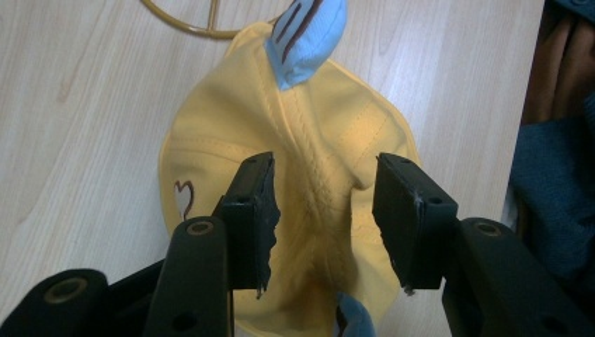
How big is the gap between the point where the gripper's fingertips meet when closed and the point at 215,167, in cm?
4.8

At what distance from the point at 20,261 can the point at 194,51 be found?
197mm

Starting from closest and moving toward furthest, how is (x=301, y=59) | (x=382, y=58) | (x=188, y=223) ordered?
(x=188, y=223)
(x=301, y=59)
(x=382, y=58)

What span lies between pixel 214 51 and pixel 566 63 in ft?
1.057

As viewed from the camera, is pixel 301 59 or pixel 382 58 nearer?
pixel 301 59

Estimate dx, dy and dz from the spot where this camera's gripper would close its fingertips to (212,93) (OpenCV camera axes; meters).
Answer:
(-0.047, -0.041, 0.022)

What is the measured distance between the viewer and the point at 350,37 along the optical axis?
0.241 metres

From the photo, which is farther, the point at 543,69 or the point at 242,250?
the point at 543,69

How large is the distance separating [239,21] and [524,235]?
12.92 inches

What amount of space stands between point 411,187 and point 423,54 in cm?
20.3

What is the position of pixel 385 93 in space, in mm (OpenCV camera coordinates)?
(69, -60, 241)

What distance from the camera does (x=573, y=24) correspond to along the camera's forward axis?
290 mm

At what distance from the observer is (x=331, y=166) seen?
0.328 feet

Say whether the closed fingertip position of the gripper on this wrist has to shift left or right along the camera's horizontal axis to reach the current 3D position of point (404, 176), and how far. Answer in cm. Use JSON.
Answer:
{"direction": "right", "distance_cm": 2.2}

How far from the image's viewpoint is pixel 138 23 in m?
0.229

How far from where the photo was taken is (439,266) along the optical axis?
0.257 feet

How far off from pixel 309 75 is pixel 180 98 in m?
0.164

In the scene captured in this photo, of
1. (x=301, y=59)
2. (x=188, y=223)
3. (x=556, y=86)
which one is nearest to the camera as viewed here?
(x=188, y=223)

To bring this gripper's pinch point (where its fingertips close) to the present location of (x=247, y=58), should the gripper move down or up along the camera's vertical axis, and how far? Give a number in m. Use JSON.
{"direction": "up", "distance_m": 0.050}

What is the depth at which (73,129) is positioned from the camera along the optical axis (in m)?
0.222

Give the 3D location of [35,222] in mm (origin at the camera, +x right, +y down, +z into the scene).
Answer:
(-189, 39, 218)

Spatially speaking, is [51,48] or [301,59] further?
[51,48]

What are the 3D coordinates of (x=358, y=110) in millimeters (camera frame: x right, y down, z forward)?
(27, -26, 134)

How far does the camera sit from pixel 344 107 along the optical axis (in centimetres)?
13.2

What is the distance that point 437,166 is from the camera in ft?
0.794

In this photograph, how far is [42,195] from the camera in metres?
0.219

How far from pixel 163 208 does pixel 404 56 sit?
22.0cm
